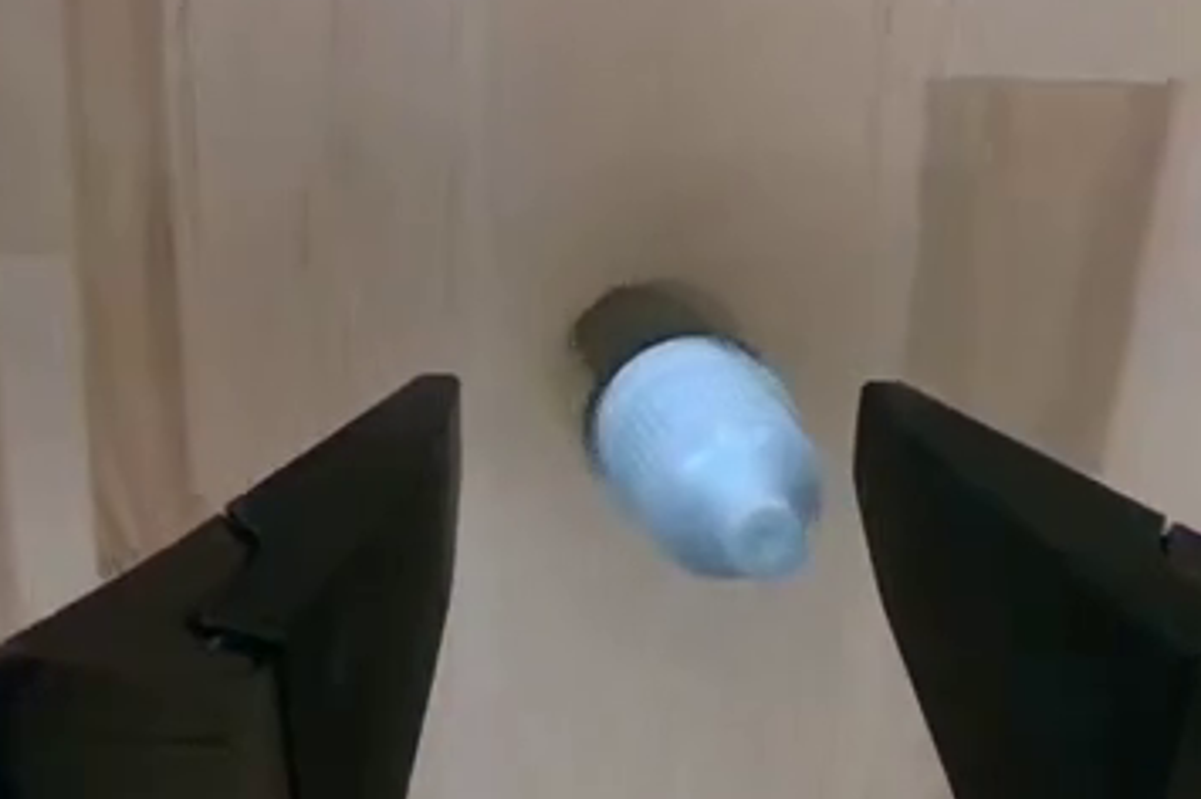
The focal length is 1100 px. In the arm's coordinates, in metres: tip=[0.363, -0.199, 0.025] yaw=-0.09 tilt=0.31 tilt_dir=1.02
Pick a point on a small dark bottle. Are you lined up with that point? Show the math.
Small dark bottle: at (695, 431)
Spot straight below the gripper: (682, 437)
Offset right in the image ~ -0.005 m
Offset up in the image ~ 0.007 m
Image right, in the arm's axes = (cos(yaw), sin(yaw)) = (cos(-0.09), sin(-0.09)) = (0.996, -0.090)
Image up, in the arm's axes = (-sin(yaw), cos(yaw)) = (0.090, 0.996)
Move = offset right * image right + offset up * image up = -0.005 * (0.996, -0.090) + 0.007 * (0.090, 0.996) = (-0.004, 0.007) m
New position = tip + move = (0.363, -0.199) + (-0.004, 0.007) = (0.359, -0.192) m
Distance to move = sqrt((-0.004)**2 + 0.007**2) = 0.008 m
Lined up (within 0.02 m)? 0.008 < 0.02, so yes
